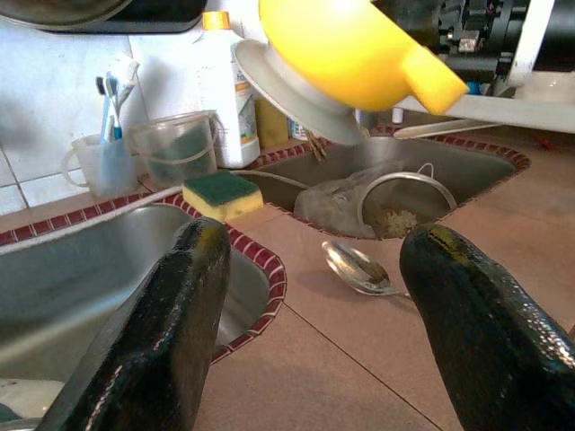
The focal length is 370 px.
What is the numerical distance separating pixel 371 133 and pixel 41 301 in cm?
65.5

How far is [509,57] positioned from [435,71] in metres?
0.065

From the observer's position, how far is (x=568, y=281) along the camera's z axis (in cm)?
30.0

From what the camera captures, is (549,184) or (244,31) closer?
(549,184)

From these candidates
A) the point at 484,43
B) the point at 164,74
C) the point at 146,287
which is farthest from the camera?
the point at 164,74

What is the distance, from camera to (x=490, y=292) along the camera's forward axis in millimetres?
68

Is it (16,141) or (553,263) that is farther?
(16,141)

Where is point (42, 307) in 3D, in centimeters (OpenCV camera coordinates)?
(-32.6, 12.4, 47.7)

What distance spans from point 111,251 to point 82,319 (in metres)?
0.103

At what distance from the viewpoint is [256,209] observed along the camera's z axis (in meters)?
0.453

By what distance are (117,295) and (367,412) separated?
43.8 cm

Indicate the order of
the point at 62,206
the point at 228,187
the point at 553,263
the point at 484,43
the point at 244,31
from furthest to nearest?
the point at 244,31 > the point at 62,206 > the point at 228,187 > the point at 553,263 > the point at 484,43

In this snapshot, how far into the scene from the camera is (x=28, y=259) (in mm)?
444

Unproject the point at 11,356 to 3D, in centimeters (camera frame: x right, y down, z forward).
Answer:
(-34.9, 17.9, 45.4)

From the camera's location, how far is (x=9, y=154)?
18.60 inches

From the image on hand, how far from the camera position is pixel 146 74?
0.546 m

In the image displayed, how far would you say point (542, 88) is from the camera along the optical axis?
1.839ft

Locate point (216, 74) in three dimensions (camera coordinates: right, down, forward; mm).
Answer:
(-105, -206, 528)

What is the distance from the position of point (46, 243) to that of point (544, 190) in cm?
63.0

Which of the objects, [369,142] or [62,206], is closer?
[62,206]

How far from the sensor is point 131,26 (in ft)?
1.628

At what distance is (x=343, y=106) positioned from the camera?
203 millimetres

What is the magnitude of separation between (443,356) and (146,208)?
0.485m
